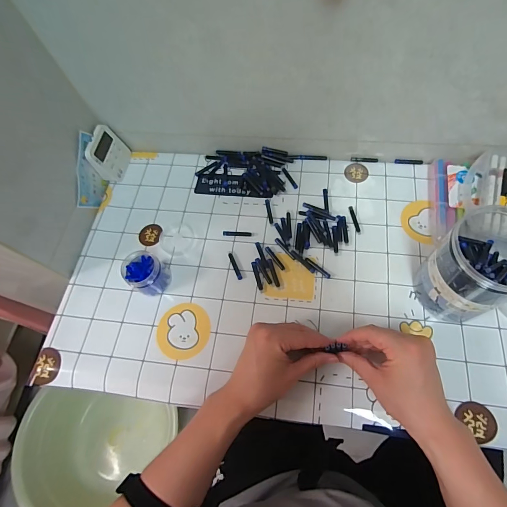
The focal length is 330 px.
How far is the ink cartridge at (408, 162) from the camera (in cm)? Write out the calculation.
Endpoints: (394, 161), (423, 162)
Real size ≈ 5.1 cm
Size in pixels = √((423 − 394)² + (162 − 161)²) = 29 px
Distance = focal length × real size / size in pixels = 330 × 5.1 / 29 = 58.0 cm
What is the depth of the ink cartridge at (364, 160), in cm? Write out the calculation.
Endpoints: (350, 159), (378, 160)
Real size ≈ 5.0 cm
Size in pixels = √((378 − 350)² + (160 − 159)²) = 28 px
Distance = focal length × real size / size in pixels = 330 × 5.0 / 28 = 58.9 cm
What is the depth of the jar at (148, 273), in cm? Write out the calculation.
Endpoints: (121, 273), (170, 273)
Real size ≈ 7.2 cm
Size in pixels = 170 − 121 = 49 px
Distance = focal length × real size / size in pixels = 330 × 7.2 / 49 = 48.5 cm
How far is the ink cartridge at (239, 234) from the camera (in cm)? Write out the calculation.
Endpoints: (222, 233), (253, 234)
Real size ≈ 4.9 cm
Size in pixels = √((253 − 222)² + (234 − 233)²) = 31 px
Distance = focal length × real size / size in pixels = 330 × 4.9 / 31 = 52.2 cm
